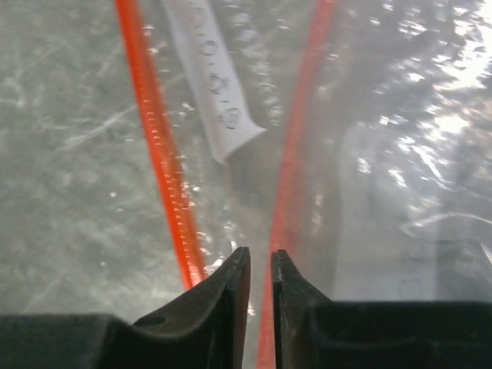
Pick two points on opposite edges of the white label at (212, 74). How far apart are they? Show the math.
Real size ≈ 3.0 cm
Edges: (189, 83), (233, 67)
Size in the image = √((233 - 189)² + (83 - 67)²) = 47 px
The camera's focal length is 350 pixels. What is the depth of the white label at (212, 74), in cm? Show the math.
Depth = focal length · real size / size in the image = 350 · 3.0 / 47 = 22.3 cm
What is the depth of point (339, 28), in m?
0.214
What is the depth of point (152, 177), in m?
0.222
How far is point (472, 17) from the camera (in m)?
0.205
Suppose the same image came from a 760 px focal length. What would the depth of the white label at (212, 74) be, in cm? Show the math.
Depth = focal length · real size / size in the image = 760 · 3.0 / 47 = 48.5 cm
